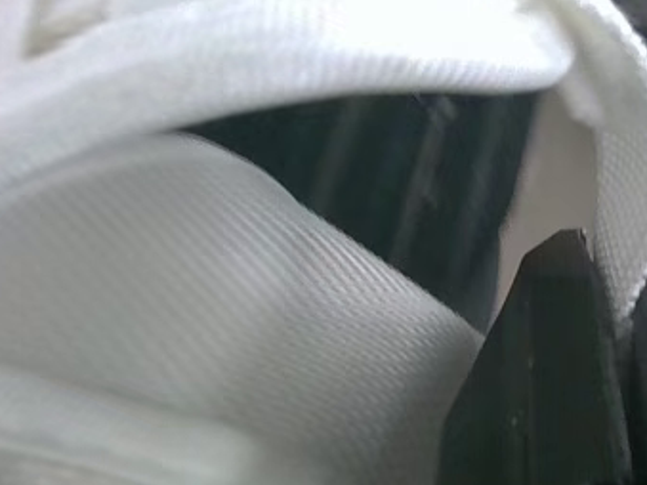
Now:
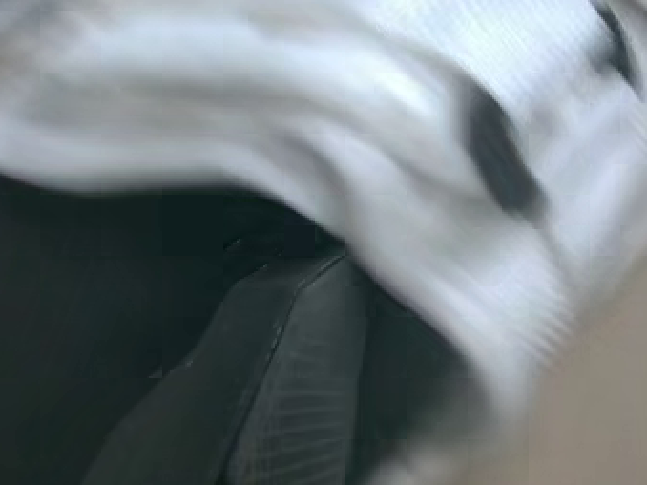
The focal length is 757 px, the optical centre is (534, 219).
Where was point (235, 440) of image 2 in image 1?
on the gripper
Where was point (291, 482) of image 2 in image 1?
on the gripper
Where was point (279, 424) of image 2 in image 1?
on the gripper
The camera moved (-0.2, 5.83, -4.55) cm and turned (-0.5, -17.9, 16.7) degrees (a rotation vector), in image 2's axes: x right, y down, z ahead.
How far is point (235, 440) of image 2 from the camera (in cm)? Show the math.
In image 1: it moves with the camera, so can't triangulate
Estimated depth ≈ 6.1 cm
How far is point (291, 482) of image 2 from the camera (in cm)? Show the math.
In image 1: it moves with the camera, so can't triangulate
Estimated depth ≈ 7.0 cm
